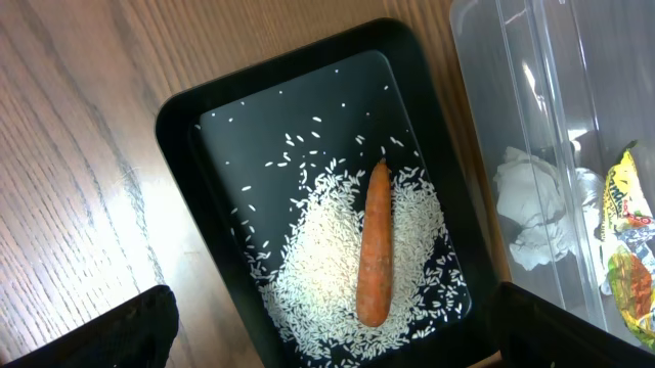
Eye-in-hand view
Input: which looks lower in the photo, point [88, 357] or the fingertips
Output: Point [88, 357].
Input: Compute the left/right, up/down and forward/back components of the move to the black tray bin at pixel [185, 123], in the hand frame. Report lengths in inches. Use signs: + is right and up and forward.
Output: [-4.2, +0.2, +6.6]
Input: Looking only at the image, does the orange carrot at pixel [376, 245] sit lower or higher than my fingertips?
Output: Higher.
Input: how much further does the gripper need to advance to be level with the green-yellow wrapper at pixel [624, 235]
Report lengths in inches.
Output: 5.9
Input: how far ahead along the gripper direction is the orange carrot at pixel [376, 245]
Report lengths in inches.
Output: 5.5
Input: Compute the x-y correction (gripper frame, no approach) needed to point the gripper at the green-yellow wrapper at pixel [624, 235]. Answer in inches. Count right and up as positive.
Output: [+9.3, -3.2]
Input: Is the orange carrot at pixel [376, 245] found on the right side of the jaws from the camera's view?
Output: Yes.
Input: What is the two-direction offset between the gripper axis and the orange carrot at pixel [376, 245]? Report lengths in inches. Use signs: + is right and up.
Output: [+1.4, -3.3]
